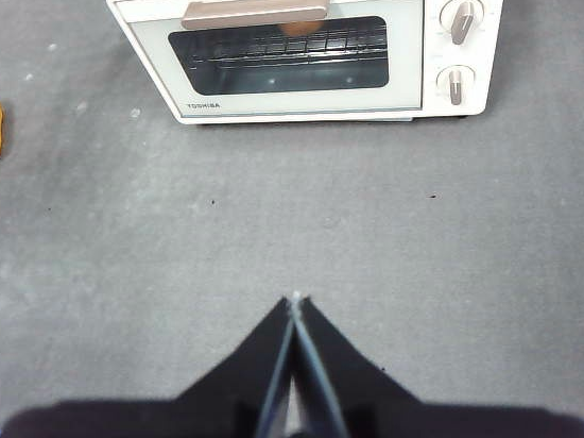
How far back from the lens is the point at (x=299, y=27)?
460 mm
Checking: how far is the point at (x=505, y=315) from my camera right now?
429 mm
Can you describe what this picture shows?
A white Toshiba toaster oven with two knobs sits on a grey surface, with a dark gripper at the bottom edge and a bit of something orange-yellow at the left edge.
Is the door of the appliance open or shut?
The door is shut.
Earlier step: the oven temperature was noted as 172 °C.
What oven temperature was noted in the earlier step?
The oven temperature noted was 172 °C.
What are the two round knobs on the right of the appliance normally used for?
They are normally used to adjust settings such as the heat or the cooking time.
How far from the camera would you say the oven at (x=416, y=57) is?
467 mm
